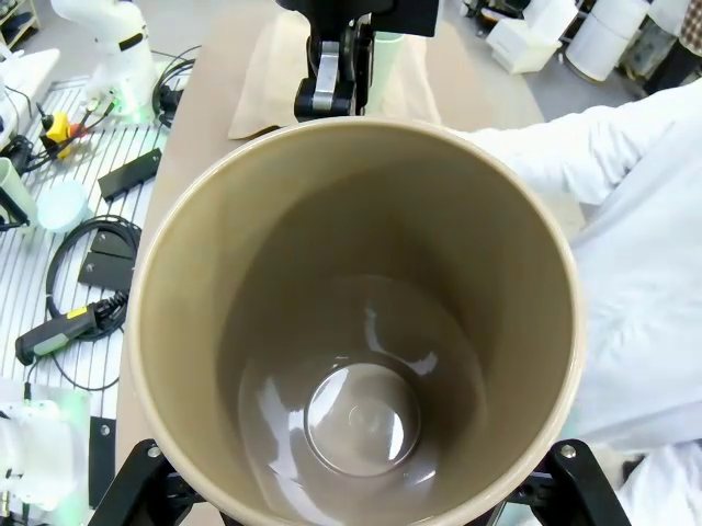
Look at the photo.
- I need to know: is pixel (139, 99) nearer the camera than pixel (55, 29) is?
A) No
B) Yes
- B
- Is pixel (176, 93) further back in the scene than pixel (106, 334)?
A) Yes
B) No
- A
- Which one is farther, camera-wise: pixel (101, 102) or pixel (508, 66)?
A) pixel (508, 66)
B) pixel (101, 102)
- A
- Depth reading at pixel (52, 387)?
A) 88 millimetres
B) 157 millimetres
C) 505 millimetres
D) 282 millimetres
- C
